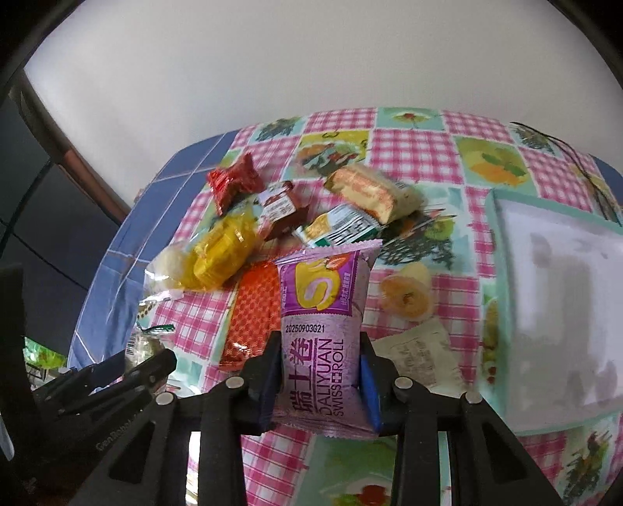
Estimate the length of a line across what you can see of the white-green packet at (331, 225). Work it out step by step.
True size ≈ 7.6 cm
Edge pixels: (294, 232), (374, 219)
Size in the image = √((374 - 294)² + (232 - 219)²) = 81 px
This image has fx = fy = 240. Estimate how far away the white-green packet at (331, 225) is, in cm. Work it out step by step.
Depth = focal length × true size / size in the image = 240 × 7.6 / 81 = 22.5 cm
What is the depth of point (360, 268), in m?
0.109
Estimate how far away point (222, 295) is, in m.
0.250
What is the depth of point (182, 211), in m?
0.362
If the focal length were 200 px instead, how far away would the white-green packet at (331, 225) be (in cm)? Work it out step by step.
Depth = focal length × true size / size in the image = 200 × 7.6 / 81 = 18.8 cm
